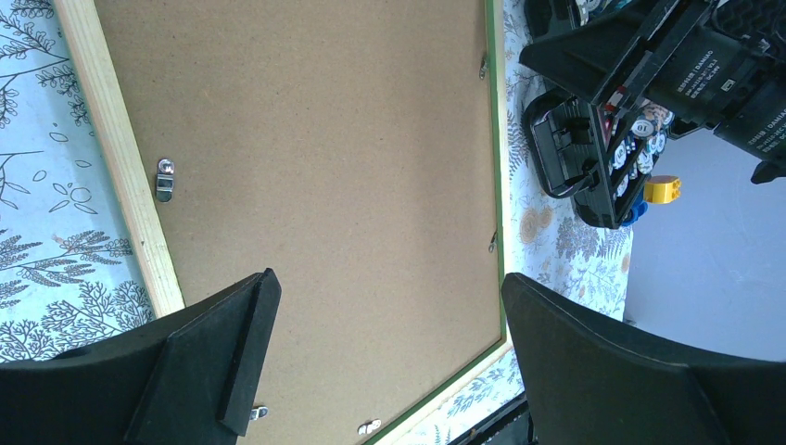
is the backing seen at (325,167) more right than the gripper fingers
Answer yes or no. no
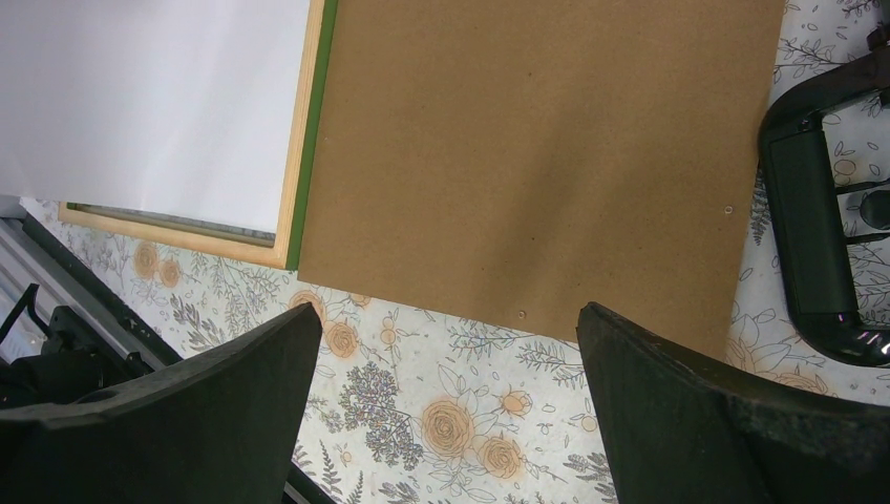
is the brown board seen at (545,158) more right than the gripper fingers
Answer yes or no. yes
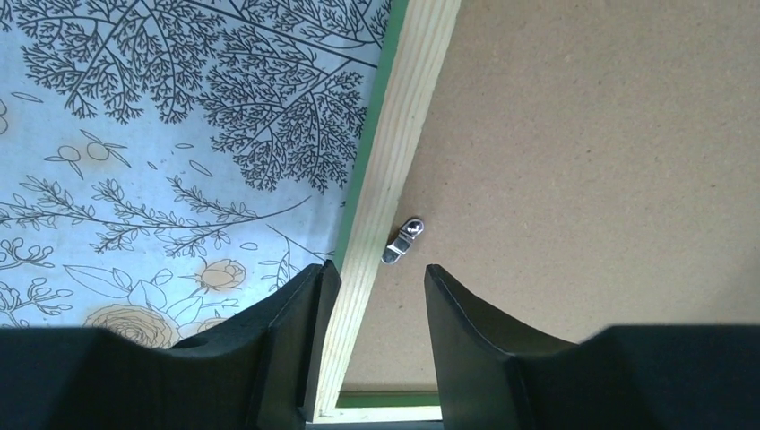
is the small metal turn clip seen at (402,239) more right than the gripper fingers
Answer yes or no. yes
